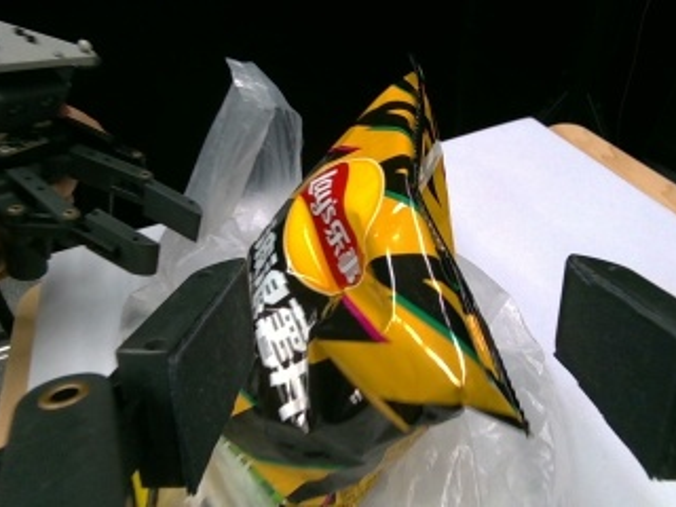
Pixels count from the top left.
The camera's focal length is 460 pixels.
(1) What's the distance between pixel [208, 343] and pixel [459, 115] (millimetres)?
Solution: Close to 1361 millimetres.
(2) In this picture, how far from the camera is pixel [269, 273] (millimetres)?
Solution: 175 millimetres, roughly.
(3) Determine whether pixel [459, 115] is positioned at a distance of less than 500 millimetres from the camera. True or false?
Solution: False
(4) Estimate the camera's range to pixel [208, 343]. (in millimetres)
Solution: I'd say 77 millimetres.
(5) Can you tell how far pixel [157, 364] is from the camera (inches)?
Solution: Approximately 2.6 inches.
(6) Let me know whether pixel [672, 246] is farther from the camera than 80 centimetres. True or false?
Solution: False
